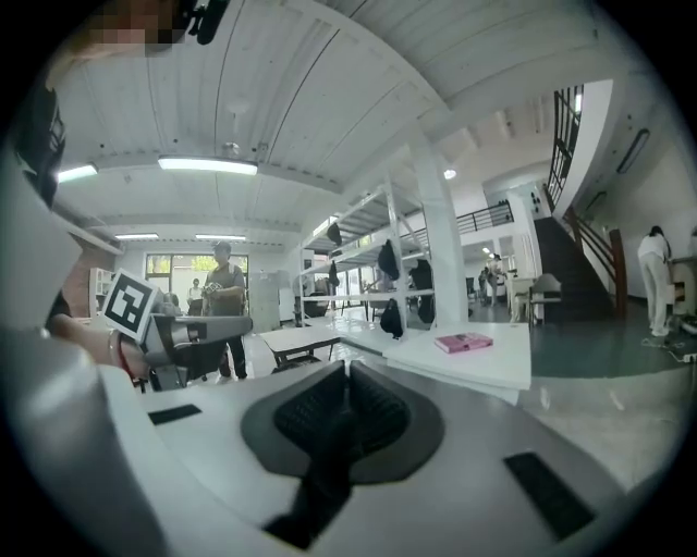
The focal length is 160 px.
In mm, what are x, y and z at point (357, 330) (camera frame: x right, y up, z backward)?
(72, -582, -1851)

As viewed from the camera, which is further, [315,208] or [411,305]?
[411,305]

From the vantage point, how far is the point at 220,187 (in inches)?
82.64

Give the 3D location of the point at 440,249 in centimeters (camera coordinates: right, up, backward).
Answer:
(75.8, 26.0, -128.4)

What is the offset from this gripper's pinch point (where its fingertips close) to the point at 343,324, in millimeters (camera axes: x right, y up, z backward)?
(-100, -548, -2046)

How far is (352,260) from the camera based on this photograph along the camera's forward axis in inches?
72.27

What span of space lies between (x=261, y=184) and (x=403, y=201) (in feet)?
7.67

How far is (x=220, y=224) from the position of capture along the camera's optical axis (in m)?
3.01

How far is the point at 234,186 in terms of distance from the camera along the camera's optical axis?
7.153ft

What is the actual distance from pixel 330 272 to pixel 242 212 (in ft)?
9.39

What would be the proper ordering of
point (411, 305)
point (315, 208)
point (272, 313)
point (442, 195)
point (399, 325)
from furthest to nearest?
point (411, 305) → point (272, 313) → point (315, 208) → point (442, 195) → point (399, 325)

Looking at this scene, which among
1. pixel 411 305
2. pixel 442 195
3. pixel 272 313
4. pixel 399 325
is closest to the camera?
pixel 399 325

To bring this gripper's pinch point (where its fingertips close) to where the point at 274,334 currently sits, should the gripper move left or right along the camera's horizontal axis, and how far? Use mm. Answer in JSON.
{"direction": "left", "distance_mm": 798}

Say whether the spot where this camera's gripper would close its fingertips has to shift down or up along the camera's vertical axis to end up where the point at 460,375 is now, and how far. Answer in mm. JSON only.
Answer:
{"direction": "down", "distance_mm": 275}

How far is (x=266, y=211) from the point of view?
3195 millimetres

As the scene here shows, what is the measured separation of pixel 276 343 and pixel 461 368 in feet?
4.47

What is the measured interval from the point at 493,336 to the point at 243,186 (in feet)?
11.68

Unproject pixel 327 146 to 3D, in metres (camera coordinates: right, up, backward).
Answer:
(-0.312, 1.723, -1.747)

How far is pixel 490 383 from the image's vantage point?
1.197 ft

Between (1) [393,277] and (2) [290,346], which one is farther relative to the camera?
(2) [290,346]

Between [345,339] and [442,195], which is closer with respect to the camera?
[442,195]

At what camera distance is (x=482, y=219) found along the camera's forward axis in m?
5.41

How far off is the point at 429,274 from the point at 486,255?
576.6 cm

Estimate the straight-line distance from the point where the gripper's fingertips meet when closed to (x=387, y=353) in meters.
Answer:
0.72

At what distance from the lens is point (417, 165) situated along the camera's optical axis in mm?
1398

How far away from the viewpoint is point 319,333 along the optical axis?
169.6 centimetres

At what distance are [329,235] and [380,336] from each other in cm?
116.8
